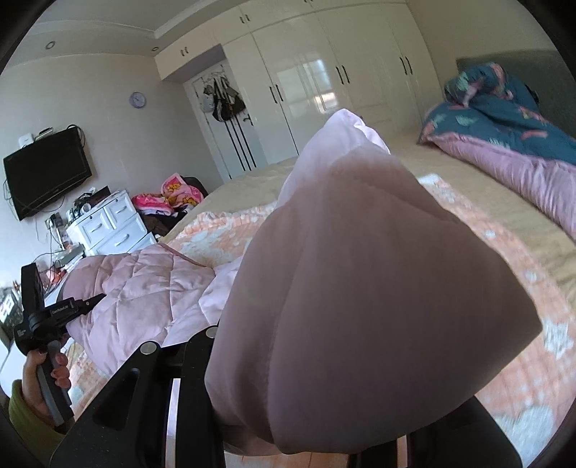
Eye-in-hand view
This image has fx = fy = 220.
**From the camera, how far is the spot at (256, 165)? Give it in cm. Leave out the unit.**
326.1

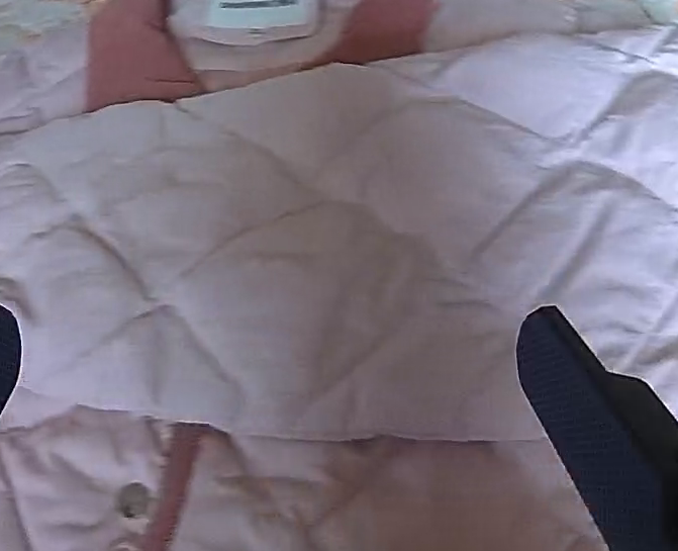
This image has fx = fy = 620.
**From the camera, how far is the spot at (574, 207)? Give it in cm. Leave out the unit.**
23.3

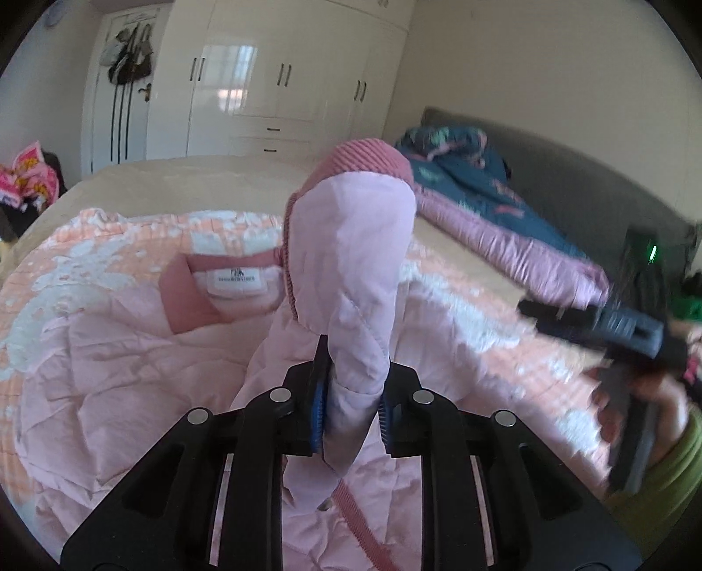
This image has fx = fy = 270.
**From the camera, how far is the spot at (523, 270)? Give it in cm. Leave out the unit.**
66.2

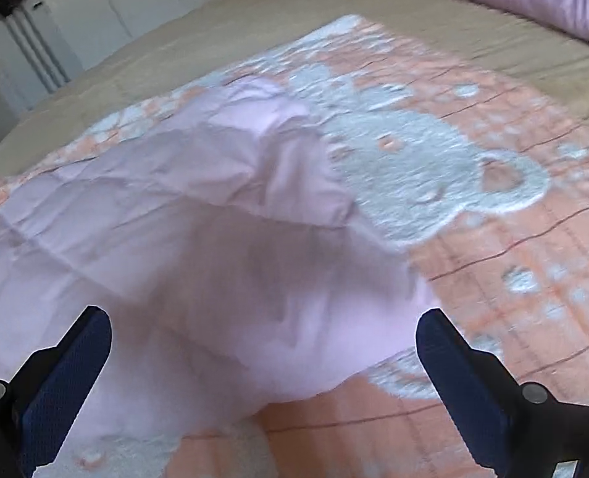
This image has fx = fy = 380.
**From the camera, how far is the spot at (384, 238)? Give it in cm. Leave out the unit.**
26.2

